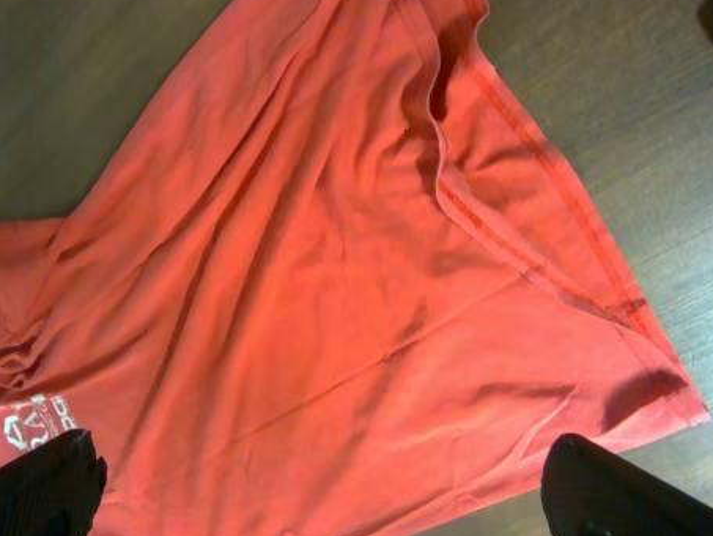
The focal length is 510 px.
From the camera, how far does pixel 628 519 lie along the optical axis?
0.239 feet

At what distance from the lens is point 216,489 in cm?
46.8

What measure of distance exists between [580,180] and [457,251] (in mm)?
94

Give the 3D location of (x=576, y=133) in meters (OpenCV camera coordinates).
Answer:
(0.148, -0.091, 0.355)

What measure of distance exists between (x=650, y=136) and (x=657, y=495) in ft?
1.099

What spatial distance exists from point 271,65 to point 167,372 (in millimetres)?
281

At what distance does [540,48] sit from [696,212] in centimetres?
14.9

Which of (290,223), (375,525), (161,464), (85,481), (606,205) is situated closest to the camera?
(85,481)

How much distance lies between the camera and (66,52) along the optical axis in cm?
42.3

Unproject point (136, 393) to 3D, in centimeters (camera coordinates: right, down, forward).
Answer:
(-20.9, 11.9, 46.9)

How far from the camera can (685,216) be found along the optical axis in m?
0.350

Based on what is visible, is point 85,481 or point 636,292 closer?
point 85,481

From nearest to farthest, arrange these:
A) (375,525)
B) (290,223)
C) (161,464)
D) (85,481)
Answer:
(85,481) → (290,223) → (375,525) → (161,464)

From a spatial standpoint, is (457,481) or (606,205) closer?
(606,205)

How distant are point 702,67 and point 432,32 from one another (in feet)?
0.558

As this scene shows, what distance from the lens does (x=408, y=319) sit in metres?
0.399

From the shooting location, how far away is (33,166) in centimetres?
45.2

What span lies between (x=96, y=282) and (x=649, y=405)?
454 millimetres

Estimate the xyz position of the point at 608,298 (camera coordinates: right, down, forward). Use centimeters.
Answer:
(17.5, 2.1, 36.7)

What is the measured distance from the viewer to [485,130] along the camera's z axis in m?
0.363

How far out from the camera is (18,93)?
44.2 cm

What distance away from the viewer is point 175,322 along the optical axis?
0.446m

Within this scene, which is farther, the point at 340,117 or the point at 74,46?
the point at 74,46
